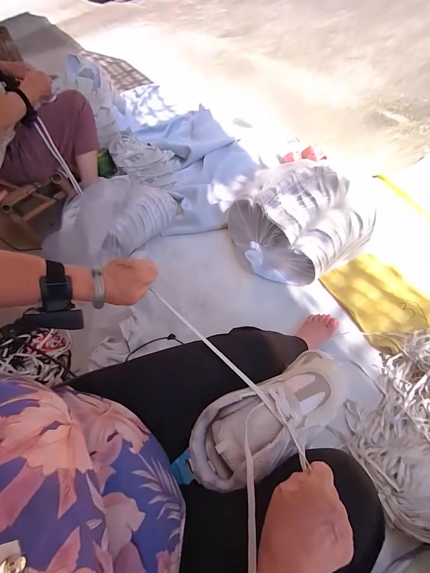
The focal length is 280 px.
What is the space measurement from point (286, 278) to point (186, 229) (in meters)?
0.478

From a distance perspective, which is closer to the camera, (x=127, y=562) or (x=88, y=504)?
(x=88, y=504)

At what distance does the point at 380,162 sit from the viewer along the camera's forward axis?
4.281ft

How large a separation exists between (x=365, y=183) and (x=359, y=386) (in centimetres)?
87.6

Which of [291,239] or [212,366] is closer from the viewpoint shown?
[212,366]

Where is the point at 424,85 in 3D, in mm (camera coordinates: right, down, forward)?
(1283, -1220, 1765)

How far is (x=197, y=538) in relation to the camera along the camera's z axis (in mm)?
305

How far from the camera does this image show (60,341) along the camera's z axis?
3.133ft

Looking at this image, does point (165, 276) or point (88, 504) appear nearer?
point (88, 504)

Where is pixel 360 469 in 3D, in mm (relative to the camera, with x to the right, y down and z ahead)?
(197, 250, 358)

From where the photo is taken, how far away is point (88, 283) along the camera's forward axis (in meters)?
0.398

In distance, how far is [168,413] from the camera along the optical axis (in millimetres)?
517

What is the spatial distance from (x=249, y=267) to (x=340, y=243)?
1.030ft

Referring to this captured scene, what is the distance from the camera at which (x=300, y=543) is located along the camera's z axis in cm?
22.1

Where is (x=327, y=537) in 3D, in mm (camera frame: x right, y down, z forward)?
(98, 220, 227)

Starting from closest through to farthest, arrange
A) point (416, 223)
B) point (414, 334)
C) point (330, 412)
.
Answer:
1. point (330, 412)
2. point (414, 334)
3. point (416, 223)

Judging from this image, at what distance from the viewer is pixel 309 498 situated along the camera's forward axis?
24.6 centimetres

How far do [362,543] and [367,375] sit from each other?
0.500m

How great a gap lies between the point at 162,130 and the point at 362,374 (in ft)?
5.479

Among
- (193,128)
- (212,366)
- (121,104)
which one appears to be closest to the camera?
(212,366)

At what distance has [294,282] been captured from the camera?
3.123 feet

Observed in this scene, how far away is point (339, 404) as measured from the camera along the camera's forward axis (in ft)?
2.366

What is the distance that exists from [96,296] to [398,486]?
2.248ft
